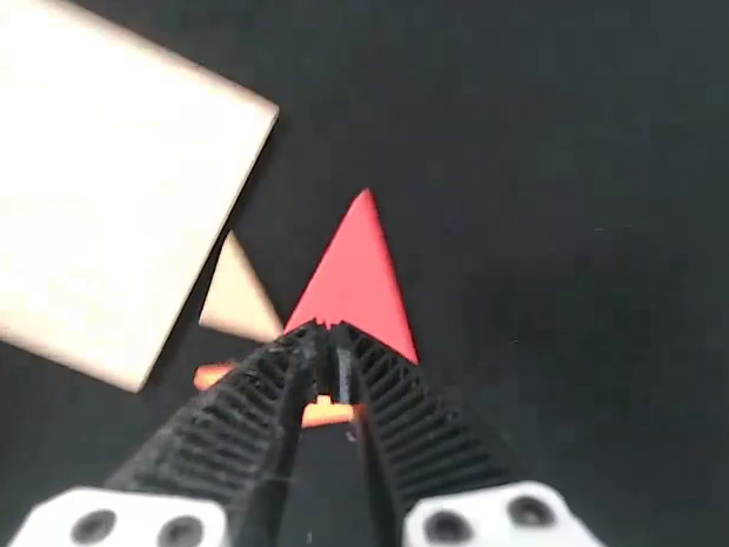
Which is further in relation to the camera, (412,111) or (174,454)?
(412,111)

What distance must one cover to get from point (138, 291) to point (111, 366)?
0.100 ft

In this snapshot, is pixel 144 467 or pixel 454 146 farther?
pixel 454 146

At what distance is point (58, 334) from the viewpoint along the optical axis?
20.4 cm

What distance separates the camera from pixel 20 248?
0.200m

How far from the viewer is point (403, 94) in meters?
0.226

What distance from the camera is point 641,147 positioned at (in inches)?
9.65

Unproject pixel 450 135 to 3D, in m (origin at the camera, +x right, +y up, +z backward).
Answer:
(0.037, 0.059, -0.229)

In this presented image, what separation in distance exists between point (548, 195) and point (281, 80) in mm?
126

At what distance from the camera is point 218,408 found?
0.322 ft

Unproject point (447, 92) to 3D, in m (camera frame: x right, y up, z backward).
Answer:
(0.036, 0.078, -0.229)

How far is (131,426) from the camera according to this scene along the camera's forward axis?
0.214m

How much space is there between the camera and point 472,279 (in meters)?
0.233

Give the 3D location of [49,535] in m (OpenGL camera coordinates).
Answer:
(-0.042, -0.035, -0.071)

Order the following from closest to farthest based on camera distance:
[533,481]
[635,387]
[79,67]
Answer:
[533,481]
[79,67]
[635,387]

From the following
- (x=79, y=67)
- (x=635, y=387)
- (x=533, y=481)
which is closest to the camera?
(x=533, y=481)

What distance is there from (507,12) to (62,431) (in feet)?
0.827

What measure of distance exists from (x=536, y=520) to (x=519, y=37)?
0.699 feet

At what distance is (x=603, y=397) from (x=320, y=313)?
0.447 feet

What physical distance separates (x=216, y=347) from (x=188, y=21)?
130 mm

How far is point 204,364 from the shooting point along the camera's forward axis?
217 millimetres

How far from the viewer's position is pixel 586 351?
0.801 feet

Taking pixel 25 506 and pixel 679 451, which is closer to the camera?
pixel 25 506
